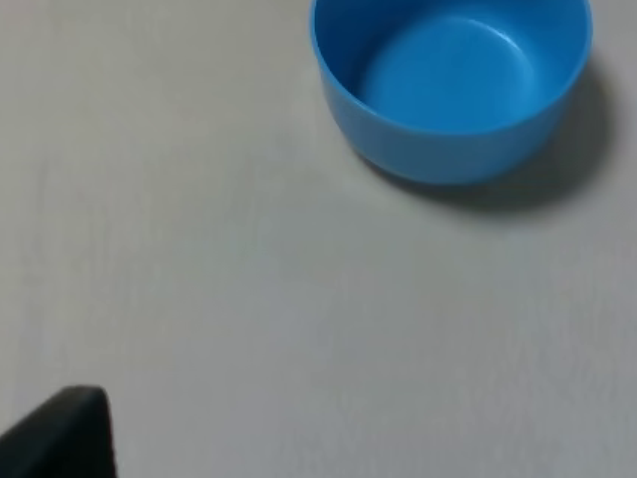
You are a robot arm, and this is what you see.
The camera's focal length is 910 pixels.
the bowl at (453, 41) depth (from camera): 42.9 cm
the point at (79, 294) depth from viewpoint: 38.6 cm
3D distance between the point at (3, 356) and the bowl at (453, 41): 24.0 cm
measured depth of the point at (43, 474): 10.4 cm
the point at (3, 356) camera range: 37.4 cm
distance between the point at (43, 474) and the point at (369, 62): 34.2 cm
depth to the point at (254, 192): 40.8 cm
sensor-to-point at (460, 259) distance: 38.9 cm
